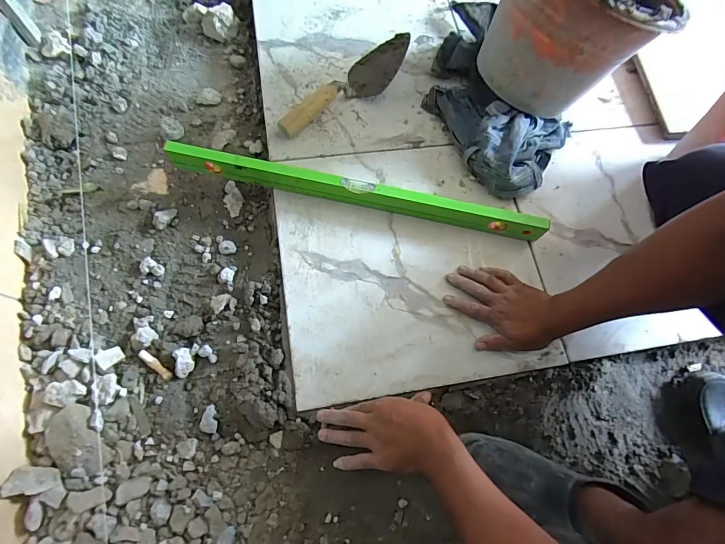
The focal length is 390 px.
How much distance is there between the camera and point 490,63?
2.132 feet

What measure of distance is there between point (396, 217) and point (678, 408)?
521 millimetres

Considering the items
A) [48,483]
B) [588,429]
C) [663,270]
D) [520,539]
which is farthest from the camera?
[588,429]

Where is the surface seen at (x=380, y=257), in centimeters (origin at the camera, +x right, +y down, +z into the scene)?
(2.8, -2.3, 60.6)

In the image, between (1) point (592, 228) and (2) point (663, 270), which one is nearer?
(2) point (663, 270)

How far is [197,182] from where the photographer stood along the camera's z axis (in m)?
0.680

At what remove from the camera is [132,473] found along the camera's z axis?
0.511 metres

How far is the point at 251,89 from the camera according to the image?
765mm

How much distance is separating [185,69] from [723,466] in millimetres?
1114

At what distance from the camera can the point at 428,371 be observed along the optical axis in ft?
1.815

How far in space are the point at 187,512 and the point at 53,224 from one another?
1.583 ft

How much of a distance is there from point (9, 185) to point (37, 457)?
15.99 inches

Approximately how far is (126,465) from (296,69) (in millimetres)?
694

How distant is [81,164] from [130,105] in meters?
0.156

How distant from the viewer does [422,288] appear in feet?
1.948

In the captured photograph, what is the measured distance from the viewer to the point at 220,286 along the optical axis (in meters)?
0.606

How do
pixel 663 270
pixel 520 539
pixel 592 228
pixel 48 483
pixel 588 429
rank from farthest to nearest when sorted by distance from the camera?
pixel 592 228, pixel 588 429, pixel 48 483, pixel 663 270, pixel 520 539

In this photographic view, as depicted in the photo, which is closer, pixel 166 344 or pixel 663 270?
pixel 663 270

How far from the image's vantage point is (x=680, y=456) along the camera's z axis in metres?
0.568

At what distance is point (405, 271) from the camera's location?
0.602 meters

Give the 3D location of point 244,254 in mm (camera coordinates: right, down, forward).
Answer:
(-193, -29, 635)

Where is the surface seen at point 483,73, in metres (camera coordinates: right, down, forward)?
(0.211, -0.347, 0.681)

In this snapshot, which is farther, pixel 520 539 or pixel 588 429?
pixel 588 429
